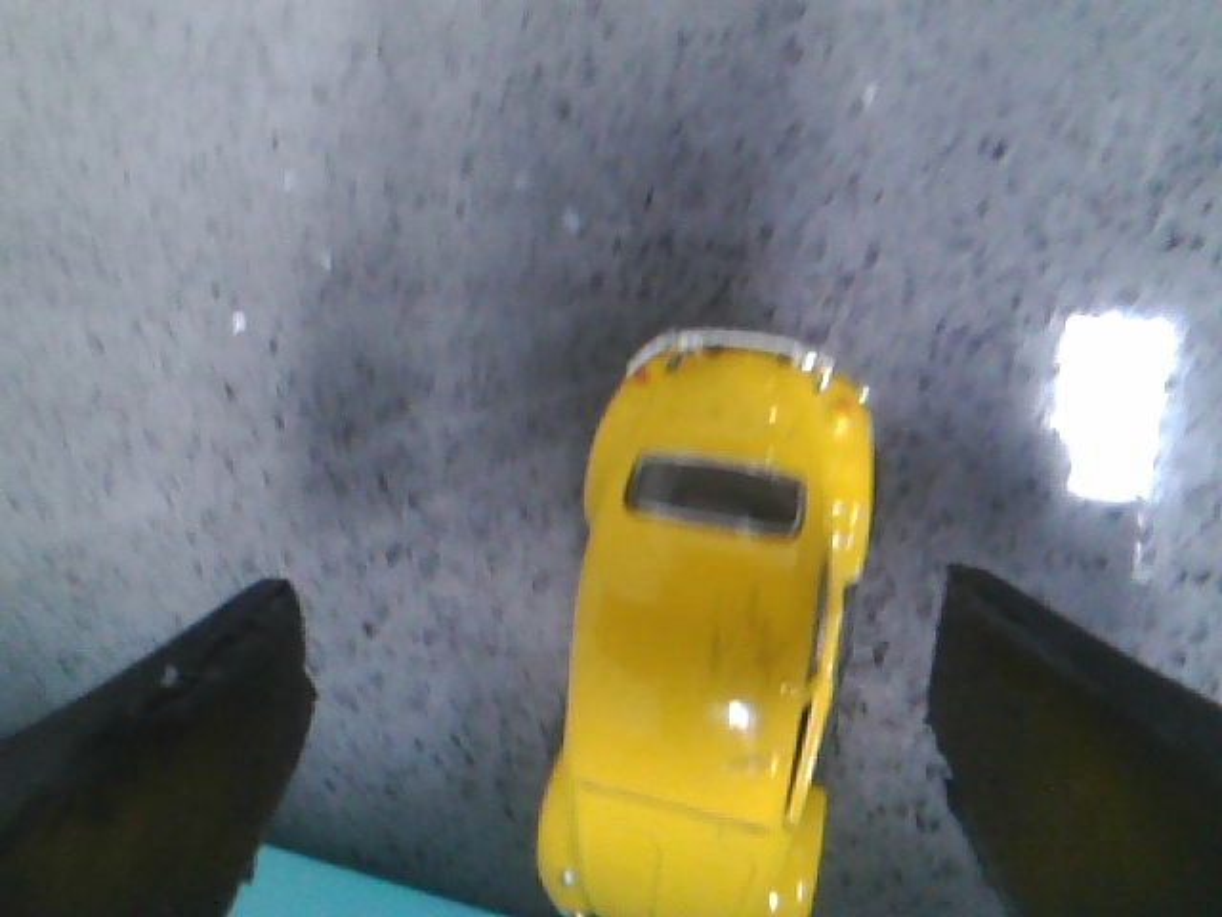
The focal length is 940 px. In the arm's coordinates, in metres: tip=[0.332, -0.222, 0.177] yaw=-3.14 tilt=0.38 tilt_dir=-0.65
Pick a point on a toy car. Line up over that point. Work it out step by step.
Toy car: pixel (732, 457)
Going straight down, the gripper lands at: (626, 664)
Offset right in the image: about 0.012 m
Offset up in the image: about 0.027 m
Image right, in the arm's axes = (cos(yaw), sin(yaw)) = (cos(-3.14), sin(-3.14)) = (-1.000, -0.002)
Image up, in the arm's axes = (-sin(yaw), cos(yaw)) = (0.002, -1.000)
Move = offset right * image right + offset up * image up = 0.012 * (-1.000, -0.002) + 0.027 * (0.002, -1.000) = (-0.012, -0.027) m
Goal = tip + move = (0.332, -0.222) + (-0.012, -0.027) = (0.320, -0.249) m
Length of the move = sqrt((-0.012)^2 + (-0.027)^2) = 0.030 m
Already lined up (within 0.02 m)? 0.030 >= 0.02, so no
